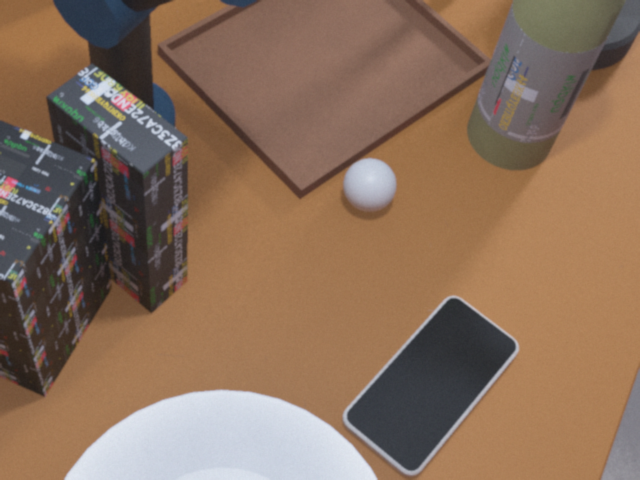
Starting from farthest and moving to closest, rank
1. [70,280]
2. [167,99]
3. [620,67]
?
[620,67], [167,99], [70,280]

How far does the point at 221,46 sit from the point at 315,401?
34.4 cm

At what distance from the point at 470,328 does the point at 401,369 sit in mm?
66

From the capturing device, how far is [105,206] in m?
0.701

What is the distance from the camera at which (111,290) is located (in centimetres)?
78.8

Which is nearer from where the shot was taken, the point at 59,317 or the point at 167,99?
the point at 59,317

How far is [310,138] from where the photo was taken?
880mm

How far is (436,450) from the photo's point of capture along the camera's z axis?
29.19 inches

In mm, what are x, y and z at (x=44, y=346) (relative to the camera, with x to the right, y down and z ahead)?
(-184, 71, 692)

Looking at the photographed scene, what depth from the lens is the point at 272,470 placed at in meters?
0.722

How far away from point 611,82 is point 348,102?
250 millimetres

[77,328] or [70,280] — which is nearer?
[70,280]

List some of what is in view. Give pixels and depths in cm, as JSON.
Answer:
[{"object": "ball", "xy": [369, 185], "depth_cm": 81.7}, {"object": "box", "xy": [130, 181], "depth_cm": 64.5}]

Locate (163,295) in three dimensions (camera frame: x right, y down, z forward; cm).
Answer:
(-11.7, 4.2, 77.6)

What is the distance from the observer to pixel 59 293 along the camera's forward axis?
26.74 inches

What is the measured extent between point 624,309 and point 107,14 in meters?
0.458

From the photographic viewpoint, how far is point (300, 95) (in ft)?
2.963

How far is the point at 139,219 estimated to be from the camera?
0.675 m
